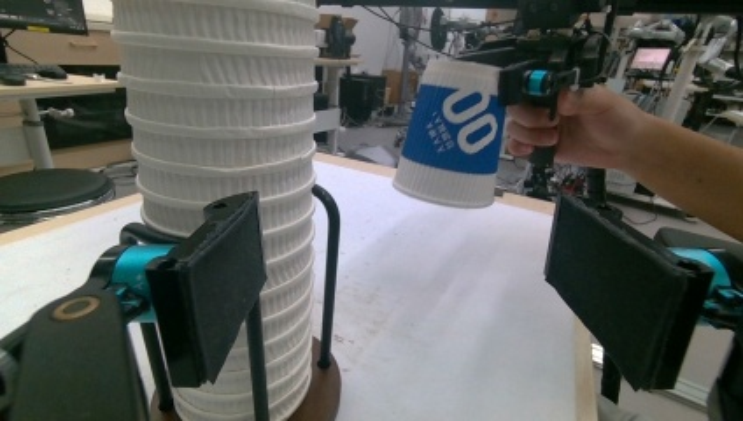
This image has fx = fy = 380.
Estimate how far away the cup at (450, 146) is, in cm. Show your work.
Real size: about 9.1 cm
Edges: (441, 204), (465, 64)
Apparent size = sqrt((465 - 441)^2 + (204 - 64)^2) = 142 px
Distance from the camera = focal length * real size / apparent size = 380 * 9.1 / 142 = 24.4 cm
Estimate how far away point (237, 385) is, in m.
0.181
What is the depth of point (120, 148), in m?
2.470
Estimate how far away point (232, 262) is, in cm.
7.9
